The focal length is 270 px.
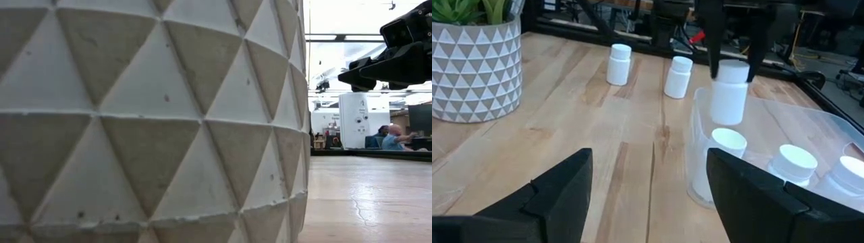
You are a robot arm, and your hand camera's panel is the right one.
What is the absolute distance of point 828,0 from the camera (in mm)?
257

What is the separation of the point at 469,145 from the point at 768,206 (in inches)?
13.15

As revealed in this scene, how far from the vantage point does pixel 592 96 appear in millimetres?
471

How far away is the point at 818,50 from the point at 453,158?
4.701 m

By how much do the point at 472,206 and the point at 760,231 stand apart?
254mm

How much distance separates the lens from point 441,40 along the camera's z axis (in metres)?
0.272

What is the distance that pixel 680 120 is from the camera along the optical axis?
45.4 cm

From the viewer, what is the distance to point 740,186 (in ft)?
0.269

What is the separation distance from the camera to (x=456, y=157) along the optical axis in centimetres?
28.2

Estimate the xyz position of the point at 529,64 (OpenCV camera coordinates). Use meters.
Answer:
(-0.244, -0.117, 0.540)

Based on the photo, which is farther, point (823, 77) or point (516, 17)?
point (823, 77)

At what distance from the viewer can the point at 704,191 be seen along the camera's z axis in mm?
299

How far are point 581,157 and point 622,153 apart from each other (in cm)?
25.7

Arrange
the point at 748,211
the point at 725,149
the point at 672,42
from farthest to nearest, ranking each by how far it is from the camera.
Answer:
the point at 672,42 → the point at 725,149 → the point at 748,211

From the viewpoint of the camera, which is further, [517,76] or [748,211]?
[517,76]

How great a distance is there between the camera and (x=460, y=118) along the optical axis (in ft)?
1.079

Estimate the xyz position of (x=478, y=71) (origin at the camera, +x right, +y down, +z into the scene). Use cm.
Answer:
(-20.1, -5.9, 30.5)

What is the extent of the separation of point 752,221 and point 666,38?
0.681 m

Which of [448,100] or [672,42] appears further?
[672,42]

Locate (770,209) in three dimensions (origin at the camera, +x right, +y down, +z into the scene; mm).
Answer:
(30, 22, 69)

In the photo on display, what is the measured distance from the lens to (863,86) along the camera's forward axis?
347.5cm

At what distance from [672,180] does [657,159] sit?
3.8cm

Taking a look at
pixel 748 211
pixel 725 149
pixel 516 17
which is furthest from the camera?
pixel 516 17
